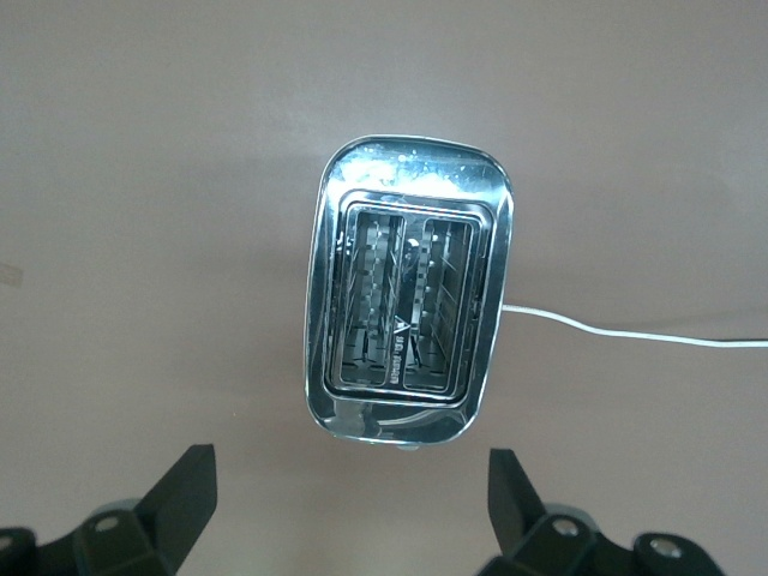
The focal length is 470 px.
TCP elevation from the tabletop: 390 mm
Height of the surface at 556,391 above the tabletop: 0 mm
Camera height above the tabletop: 539 mm
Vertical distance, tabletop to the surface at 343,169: 181 mm
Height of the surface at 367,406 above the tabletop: 180 mm
